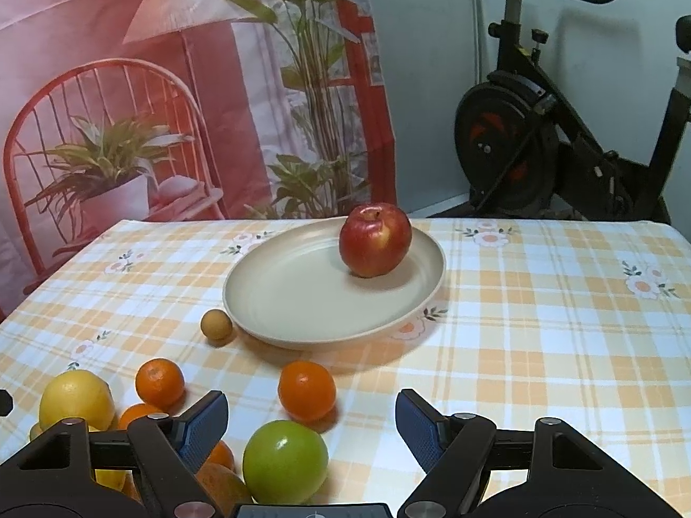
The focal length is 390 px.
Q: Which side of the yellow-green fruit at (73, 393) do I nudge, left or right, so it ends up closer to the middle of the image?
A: Left.
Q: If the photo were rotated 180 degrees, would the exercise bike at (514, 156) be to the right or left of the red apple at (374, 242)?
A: Left.
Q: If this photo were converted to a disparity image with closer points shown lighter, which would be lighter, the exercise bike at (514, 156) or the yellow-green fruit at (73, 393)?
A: The yellow-green fruit.
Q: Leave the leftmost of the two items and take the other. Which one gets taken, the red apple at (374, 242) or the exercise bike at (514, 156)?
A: The exercise bike.
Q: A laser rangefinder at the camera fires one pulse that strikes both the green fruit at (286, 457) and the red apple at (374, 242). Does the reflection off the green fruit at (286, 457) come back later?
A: No.
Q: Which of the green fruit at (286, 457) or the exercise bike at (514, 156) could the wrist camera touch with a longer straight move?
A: The exercise bike.
